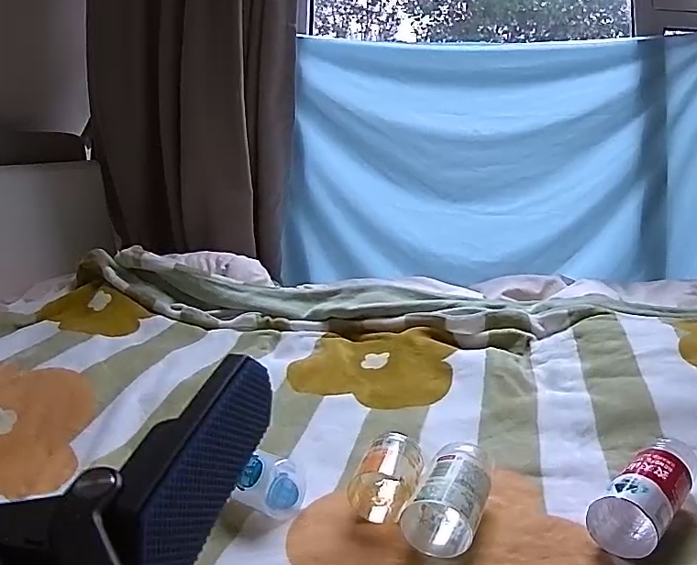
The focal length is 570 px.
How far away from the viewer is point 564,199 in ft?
4.296

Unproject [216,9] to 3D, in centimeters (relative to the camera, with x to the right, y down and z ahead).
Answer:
(-33.8, -60.5, 118.0)

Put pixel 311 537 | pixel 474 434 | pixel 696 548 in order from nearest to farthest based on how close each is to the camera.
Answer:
pixel 696 548
pixel 311 537
pixel 474 434

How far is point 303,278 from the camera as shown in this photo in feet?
4.900

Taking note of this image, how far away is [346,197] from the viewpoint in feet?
4.628

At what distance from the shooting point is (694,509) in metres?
0.414

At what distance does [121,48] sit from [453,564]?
1.373 m

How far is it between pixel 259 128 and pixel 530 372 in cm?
86.9

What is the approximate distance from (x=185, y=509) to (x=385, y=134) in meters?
1.333

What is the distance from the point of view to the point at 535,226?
1337 mm

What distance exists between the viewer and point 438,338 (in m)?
0.878

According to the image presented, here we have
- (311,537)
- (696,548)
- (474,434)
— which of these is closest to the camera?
(696,548)

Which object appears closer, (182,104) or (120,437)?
(120,437)

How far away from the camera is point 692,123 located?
116.9 centimetres

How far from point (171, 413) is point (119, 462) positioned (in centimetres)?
12.5

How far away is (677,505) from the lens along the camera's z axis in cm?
39.0

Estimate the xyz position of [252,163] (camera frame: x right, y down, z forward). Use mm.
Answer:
(-237, -275, 1327)

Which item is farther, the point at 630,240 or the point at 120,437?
the point at 630,240

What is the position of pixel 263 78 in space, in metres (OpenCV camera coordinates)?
(-0.216, -0.465, 1.261)

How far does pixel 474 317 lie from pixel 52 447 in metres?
0.645

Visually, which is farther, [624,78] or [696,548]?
[624,78]

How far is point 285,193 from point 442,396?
0.797 metres

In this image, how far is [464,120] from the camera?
4.301 feet
